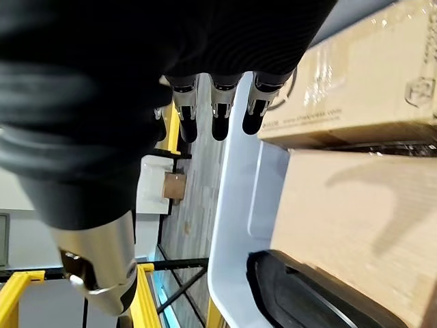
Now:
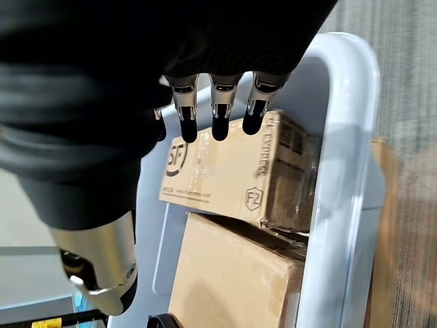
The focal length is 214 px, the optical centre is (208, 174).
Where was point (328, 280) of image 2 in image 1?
out of view
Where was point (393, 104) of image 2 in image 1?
out of view
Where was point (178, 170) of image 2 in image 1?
[285, 100]
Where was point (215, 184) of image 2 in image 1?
[348, 95]
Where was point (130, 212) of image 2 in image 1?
on the gripper
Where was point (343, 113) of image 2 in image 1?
out of view
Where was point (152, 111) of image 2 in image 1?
on the gripper
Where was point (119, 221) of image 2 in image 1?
on the gripper
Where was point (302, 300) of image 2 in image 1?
out of view
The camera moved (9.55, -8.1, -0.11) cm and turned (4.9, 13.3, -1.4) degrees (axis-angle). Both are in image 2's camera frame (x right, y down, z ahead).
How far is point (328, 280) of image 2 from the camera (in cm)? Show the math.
Match in image 1: out of view, so can't triangulate
Depth ≈ 13.8 cm
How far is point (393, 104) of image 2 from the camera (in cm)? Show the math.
Match in image 1: out of view, so can't triangulate
Depth ≈ 44.1 cm
